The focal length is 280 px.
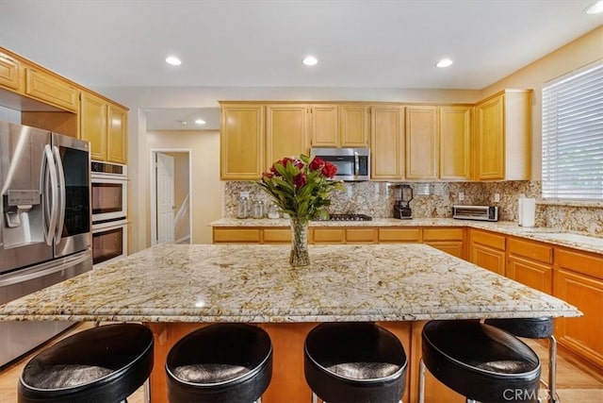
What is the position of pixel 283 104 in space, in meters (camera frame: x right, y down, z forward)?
(-0.24, -1.25, 3.65)

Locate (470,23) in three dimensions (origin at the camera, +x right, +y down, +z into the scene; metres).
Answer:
(1.40, -1.47, 2.35)

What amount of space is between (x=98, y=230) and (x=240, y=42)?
2388 mm

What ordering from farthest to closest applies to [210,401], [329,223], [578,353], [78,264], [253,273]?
[329,223]
[78,264]
[578,353]
[253,273]
[210,401]

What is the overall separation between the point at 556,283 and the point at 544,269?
14 cm

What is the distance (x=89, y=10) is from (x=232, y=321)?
2.63m

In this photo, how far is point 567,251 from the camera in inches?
86.6

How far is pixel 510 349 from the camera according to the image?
1.06 m

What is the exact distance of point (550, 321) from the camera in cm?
131

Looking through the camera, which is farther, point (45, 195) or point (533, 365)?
point (45, 195)

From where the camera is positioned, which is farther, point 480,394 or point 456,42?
point 456,42

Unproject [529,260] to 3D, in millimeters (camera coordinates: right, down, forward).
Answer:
(2046, 532, 2545)

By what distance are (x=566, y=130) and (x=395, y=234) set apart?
1.94 metres

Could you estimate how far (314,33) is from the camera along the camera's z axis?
98.3 inches

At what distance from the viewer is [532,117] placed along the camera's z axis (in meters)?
3.15

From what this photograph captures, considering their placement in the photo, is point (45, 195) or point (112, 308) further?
point (45, 195)

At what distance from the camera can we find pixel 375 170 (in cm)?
370

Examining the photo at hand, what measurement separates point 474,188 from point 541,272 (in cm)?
182

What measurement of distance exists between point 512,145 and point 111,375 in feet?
12.9

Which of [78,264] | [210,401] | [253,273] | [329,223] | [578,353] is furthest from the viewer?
[329,223]

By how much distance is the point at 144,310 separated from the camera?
0.97m

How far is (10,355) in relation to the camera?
2105 millimetres

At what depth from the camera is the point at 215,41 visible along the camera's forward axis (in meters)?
2.63
